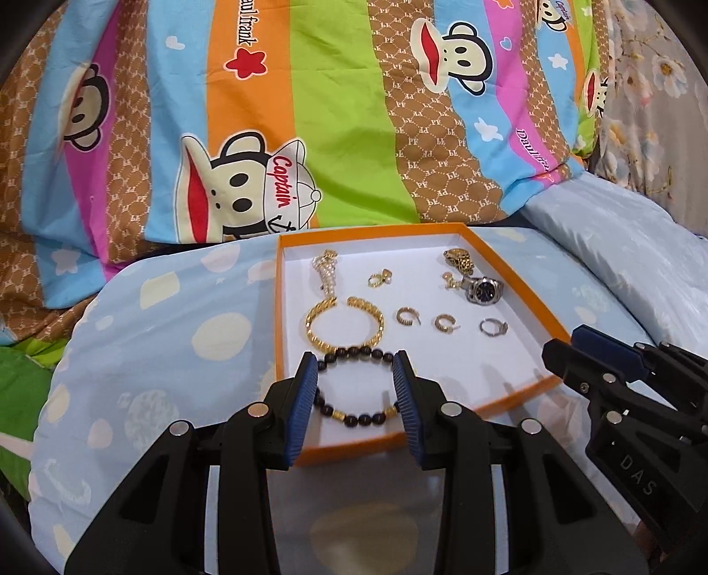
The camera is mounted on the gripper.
Can you tell how far the striped cartoon-monkey quilt located at (336,111) is from the camera?
A: 17.1 cm
B: 140.9 cm
C: 69.8 cm
D: 34.5 cm
D
Determine whether the orange-rimmed white tray located at (524,290) is positioned at a distance of less than 40 cm from the camera.
A: Yes
B: No
A
I want to know how far the surface at (142,195) is from the camera.
A: 31.8 cm
B: 63.0 cm
A
Is the gold watch located at (459,260) set back farther from the camera than the silver watch located at (485,290)?
A: Yes
B: No
A
